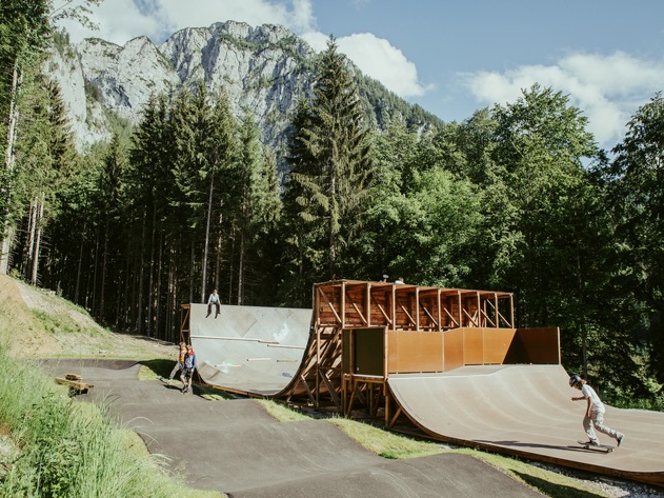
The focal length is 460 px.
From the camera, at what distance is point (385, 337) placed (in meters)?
11.1

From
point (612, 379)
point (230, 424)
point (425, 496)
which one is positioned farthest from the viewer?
point (612, 379)

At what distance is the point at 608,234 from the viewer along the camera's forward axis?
22.1 meters

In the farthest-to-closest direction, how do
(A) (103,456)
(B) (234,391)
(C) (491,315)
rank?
(C) (491,315)
(B) (234,391)
(A) (103,456)

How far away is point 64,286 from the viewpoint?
53.6 m

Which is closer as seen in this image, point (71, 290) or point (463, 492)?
point (463, 492)

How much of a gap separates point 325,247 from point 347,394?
639 inches

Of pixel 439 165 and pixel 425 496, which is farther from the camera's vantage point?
pixel 439 165

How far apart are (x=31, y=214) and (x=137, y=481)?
36.6 m

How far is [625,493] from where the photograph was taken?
655cm

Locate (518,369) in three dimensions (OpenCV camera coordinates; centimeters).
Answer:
(542, 349, 1328)

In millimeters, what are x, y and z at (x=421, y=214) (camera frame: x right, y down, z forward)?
(4955, -1926, 25304)

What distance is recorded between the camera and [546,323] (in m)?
23.4

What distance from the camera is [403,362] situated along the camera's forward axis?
457 inches

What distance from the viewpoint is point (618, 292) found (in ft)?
72.6

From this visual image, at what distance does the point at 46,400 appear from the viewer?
480 cm

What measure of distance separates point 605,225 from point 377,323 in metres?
13.9

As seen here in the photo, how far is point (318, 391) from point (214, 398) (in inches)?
135

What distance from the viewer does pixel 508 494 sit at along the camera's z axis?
20.4 feet

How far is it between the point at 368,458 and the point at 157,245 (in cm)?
3383

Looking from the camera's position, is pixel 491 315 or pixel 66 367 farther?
pixel 491 315

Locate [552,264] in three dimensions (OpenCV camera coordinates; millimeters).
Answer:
(11310, 805, 23331)

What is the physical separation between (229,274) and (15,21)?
78.2ft
